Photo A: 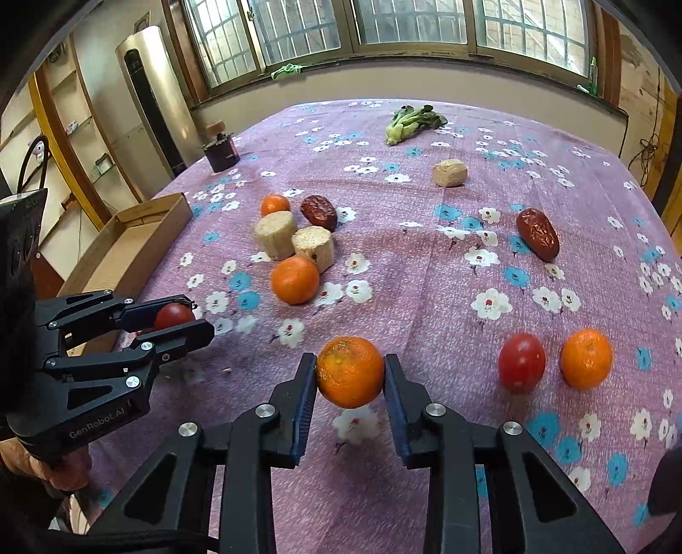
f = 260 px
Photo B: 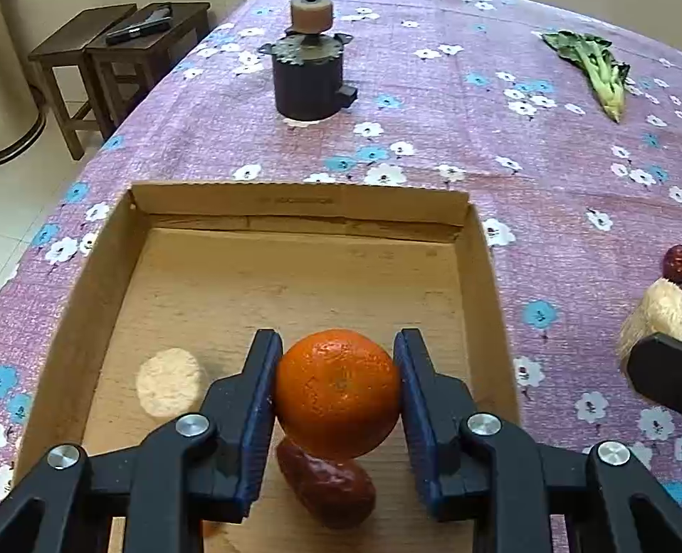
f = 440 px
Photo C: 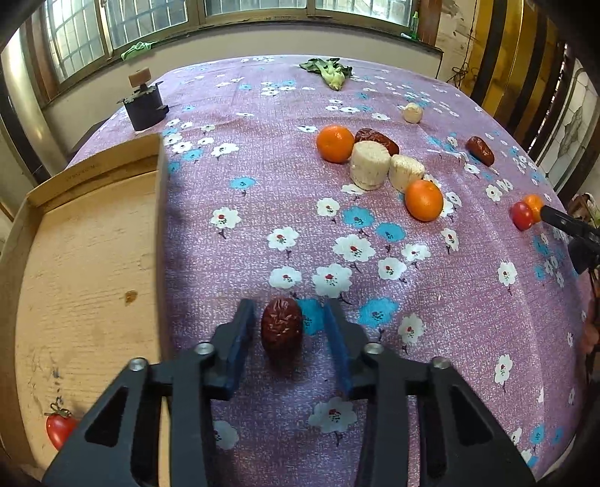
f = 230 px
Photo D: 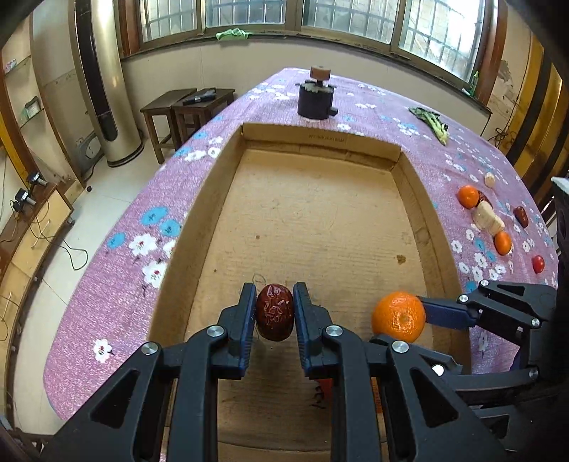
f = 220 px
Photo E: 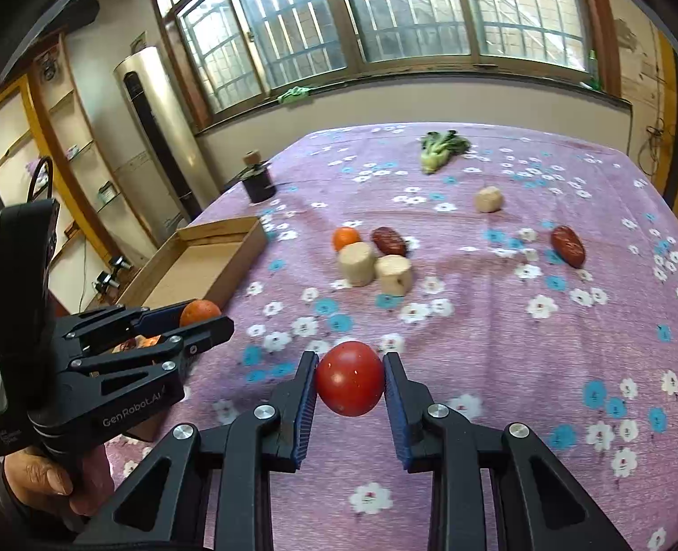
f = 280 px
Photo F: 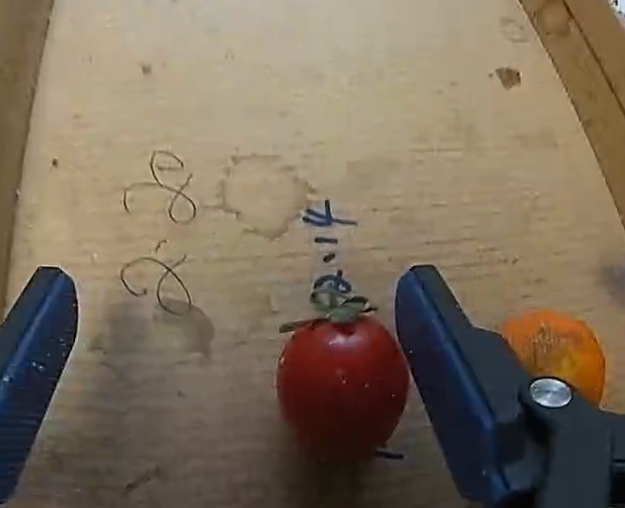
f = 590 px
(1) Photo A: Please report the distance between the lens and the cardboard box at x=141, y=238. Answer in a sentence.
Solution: That's 31.4 centimetres.
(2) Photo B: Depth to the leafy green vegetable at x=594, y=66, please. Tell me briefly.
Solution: Somewhere near 39.2 centimetres.
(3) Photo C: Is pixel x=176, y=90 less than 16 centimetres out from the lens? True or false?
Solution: False.
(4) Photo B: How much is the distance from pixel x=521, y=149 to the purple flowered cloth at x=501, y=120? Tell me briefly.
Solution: Somewhere around 4.2 centimetres.
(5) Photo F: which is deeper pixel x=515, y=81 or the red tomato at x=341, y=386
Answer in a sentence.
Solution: The farther one is pixel x=515, y=81.
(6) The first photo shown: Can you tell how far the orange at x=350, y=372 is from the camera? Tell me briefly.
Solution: Estimated at 10.3 centimetres.
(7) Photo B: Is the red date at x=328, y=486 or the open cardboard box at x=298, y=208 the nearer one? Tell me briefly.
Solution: Going with the red date.
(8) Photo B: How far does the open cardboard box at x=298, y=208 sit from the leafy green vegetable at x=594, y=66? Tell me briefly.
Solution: 39.3 centimetres
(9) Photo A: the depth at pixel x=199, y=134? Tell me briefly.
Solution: Maybe 163.1 centimetres.
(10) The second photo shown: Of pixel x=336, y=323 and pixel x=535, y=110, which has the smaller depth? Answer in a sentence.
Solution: Pixel x=336, y=323 is closer.
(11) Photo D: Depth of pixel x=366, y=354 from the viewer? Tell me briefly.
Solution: 6.7 centimetres or so.
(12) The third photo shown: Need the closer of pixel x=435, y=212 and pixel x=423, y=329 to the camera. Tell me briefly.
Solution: Pixel x=423, y=329, by the look of it.
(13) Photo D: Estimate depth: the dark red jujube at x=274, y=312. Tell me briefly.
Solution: Somewhere near 10.4 centimetres.
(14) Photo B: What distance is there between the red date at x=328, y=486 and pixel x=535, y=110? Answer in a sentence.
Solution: I get 36.0 centimetres.
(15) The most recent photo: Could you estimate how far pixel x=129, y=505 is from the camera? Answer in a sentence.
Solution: Its depth is about 12.9 centimetres.
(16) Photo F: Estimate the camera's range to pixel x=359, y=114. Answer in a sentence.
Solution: It's about 19.0 centimetres away.
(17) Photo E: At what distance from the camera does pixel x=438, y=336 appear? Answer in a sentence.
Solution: Pixel x=438, y=336 sits about 19.9 centimetres away.
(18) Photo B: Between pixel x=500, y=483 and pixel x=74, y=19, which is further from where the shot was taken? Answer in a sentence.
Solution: I think pixel x=74, y=19.
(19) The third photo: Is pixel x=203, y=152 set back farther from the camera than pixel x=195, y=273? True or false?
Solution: True.
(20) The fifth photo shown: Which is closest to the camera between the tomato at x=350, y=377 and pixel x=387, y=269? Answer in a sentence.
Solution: The tomato at x=350, y=377 is closest.
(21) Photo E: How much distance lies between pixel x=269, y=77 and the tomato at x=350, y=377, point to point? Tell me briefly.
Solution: Just about 198.2 centimetres.
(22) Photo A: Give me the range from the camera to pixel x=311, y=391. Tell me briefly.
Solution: 9.6 centimetres or so.
